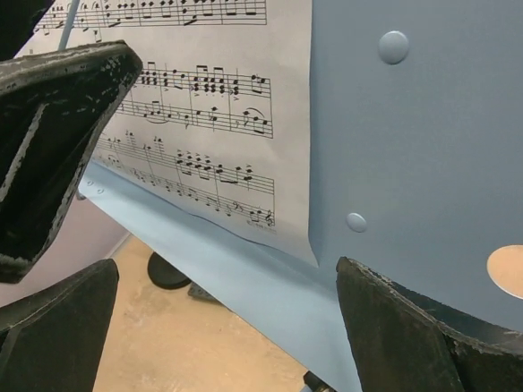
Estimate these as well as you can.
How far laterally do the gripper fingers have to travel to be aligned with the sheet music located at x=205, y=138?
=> Left 0.8 centimetres
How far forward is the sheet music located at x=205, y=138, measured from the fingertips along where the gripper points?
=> 6.4 centimetres
